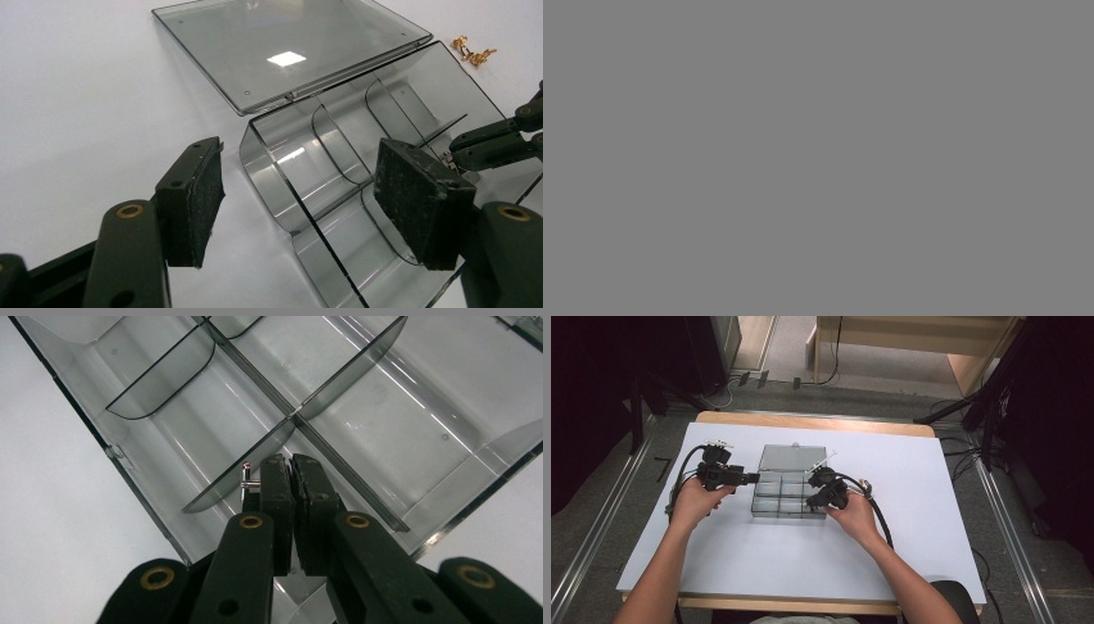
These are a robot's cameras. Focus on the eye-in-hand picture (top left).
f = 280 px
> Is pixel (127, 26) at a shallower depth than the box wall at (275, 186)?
no
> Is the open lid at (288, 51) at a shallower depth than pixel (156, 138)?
no
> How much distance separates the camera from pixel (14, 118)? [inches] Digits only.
6.0
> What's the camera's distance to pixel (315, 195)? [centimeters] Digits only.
18.3
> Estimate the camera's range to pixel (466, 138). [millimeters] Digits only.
197
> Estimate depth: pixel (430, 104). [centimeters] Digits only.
24.4
